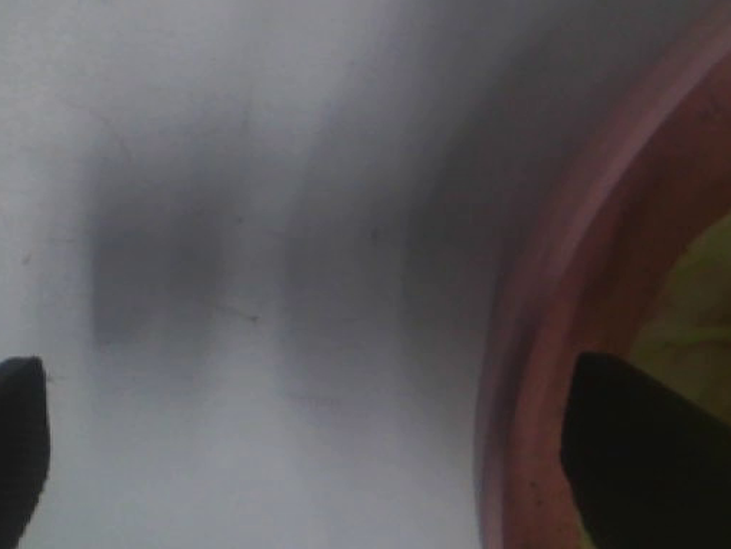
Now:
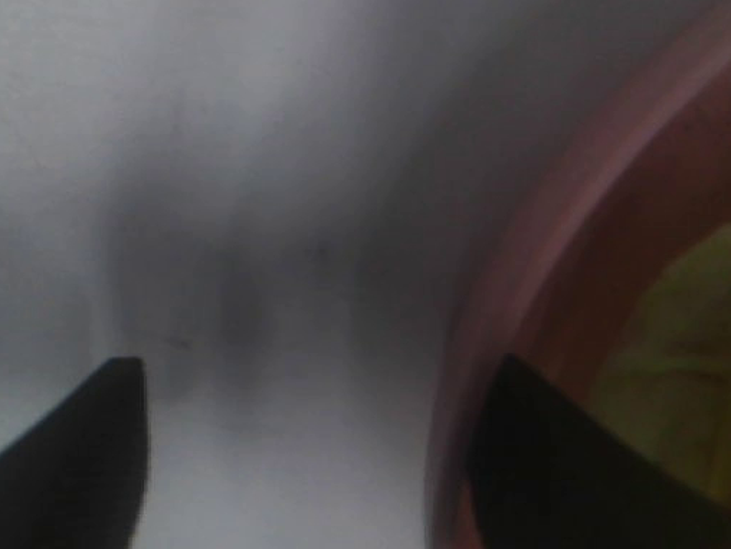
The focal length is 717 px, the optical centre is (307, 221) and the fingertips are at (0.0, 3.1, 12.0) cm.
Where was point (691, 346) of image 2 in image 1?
[716, 317]
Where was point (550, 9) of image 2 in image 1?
[574, 11]
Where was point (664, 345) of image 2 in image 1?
[691, 316]
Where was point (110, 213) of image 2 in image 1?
[189, 199]
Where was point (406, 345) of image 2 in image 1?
[452, 318]
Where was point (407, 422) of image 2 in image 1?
[452, 390]
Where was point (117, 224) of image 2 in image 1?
[196, 208]
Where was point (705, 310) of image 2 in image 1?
[728, 278]
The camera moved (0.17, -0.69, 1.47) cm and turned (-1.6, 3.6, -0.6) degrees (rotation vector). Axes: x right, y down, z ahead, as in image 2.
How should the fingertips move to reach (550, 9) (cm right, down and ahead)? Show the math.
Match in image 1: (574, 11)
Lens distortion: small, but the shift is too small to rely on once the turn is undone
Depth ≈ 11.9 cm
Right of the camera = (x - centre x) * depth / focal length = (550 - 307) * 11.9 / 717 = 4.0 cm
Down from the camera = (y - centre y) * depth / focal length = (9 - 221) * 11.9 / 717 = -3.5 cm
Offset = (right, down, depth) - fingertips = (4.0, -3.5, 11.9) - (0.0, 3.1, 12.0) = (4.0, -6.6, -0.1) cm
Would closing now pinch that exact spot? no
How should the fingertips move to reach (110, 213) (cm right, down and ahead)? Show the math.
Match in image 1: (189, 199)
Lens distortion: small
Without the rotation = (189, 199) rotated by (1.6, -3.6, 0.6) degrees = (142, 177)
Disparity in y = 177 - 213 = -36 px
Pixels from centre = 177 - 221 = -44 px
Depth = (focal length * move down - pixels from centre * move ahead) / disparity = (717 * (-0.69) - (-44) * 1.47) / (-36) = (-494.73 - (-64.68)) / (-36) = -430.05 / (-36) = 11.9 cm
Right of the camera = (x - centre x) * depth / focal length = (110 - 307) * 11.9 / 717 = -3.3 cm
Down from the camera = (y - centre y) * depth / focal length = (213 - 221) * 11.9 / 717 = -0.1 cm
Offset = (right, down, depth) - fingertips = (-3.3, -0.1, 11.9) - (0.0, 3.1, 12.0) = (-3.3, -3.2, -0.1) cm
Would closing now pinch that exact spot? no
